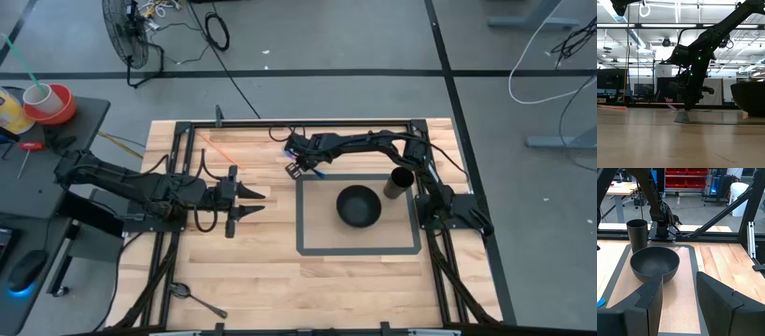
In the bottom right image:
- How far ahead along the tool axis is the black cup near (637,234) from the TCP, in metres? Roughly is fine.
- 0.42 m from the fingertips.
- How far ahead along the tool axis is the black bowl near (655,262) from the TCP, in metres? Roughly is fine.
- 0.38 m from the fingertips.
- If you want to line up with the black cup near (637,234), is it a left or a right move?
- Hmm, left.
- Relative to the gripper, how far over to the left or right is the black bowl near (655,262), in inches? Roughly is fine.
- Roughly 2 in left.
